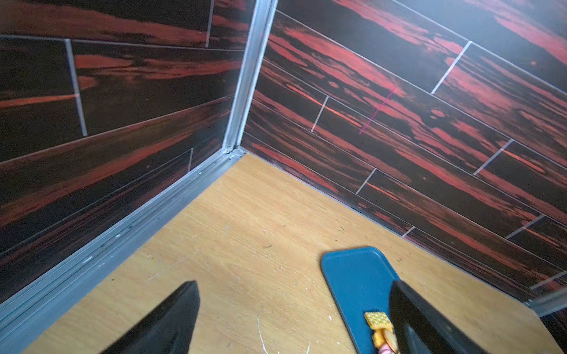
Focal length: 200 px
Tell me the distance between the camera and the tray @ (352, 275). In mm, please. Just the number. 469
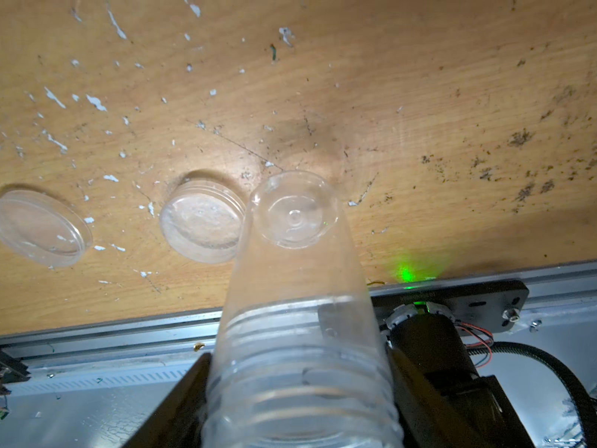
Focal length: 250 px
Tell me the distance between the camera and pixel (460, 78). In mm, please. Just the number. 146
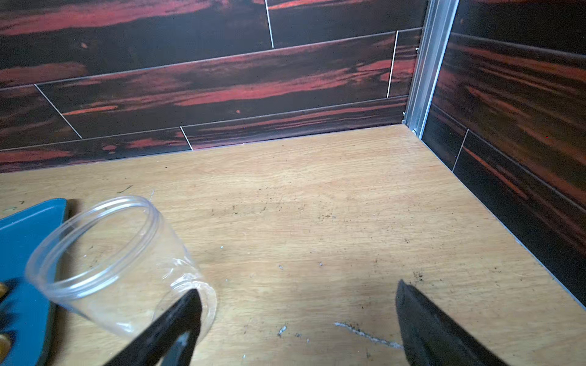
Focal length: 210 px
Tell me the distance between the camera and pixel (125, 136). In mm, please. Just the number. 459
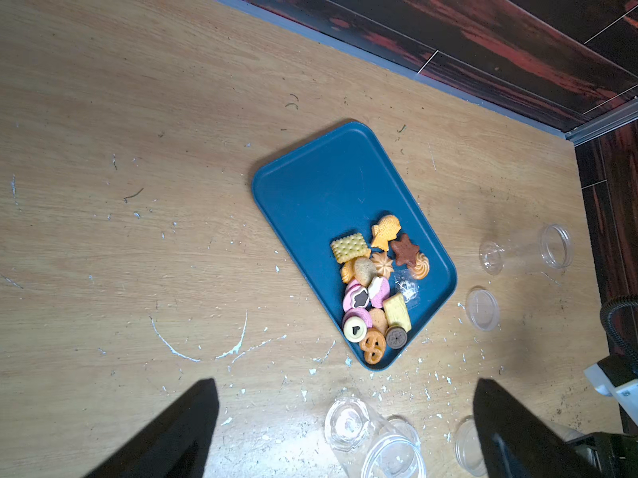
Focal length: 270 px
Tell me the distance between the camera and the cookies @ (380, 289). In mm, please. Just the number. 377
